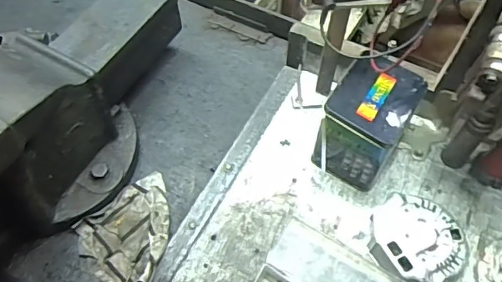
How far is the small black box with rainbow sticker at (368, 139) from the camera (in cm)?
64.4
